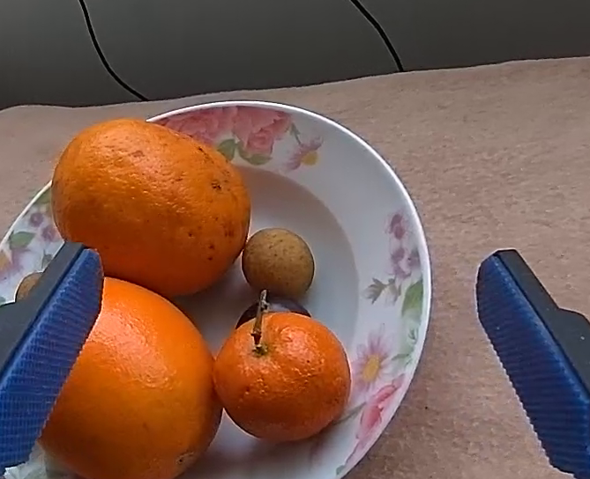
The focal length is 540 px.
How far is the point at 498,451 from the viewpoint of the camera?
15.4 cm

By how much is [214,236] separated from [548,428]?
0.123 meters

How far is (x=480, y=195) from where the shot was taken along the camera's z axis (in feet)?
0.671

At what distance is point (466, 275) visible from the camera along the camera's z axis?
0.622ft

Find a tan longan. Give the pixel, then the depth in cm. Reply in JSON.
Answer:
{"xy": [277, 259], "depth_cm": 18.7}

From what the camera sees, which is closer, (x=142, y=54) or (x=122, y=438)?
(x=122, y=438)

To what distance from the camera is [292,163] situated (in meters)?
0.213

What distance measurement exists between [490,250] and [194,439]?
12.1 cm

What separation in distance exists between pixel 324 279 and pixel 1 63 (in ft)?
1.611

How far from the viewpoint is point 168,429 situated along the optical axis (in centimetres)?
13.8

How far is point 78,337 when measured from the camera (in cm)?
10.6

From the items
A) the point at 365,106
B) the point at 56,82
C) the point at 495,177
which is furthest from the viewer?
the point at 56,82

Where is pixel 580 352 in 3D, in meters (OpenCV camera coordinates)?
(0.047, 0.021, 0.081)

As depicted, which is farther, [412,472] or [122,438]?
[412,472]

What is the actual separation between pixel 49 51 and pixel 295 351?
45.3cm

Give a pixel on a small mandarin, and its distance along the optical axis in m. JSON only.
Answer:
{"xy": [282, 375], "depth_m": 0.137}

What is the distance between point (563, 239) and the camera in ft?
0.603

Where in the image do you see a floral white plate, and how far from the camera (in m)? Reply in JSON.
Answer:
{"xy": [370, 220], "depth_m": 0.186}

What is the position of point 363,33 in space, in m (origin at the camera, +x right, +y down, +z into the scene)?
(0.053, -0.154, 0.387)

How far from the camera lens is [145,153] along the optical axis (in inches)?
6.66
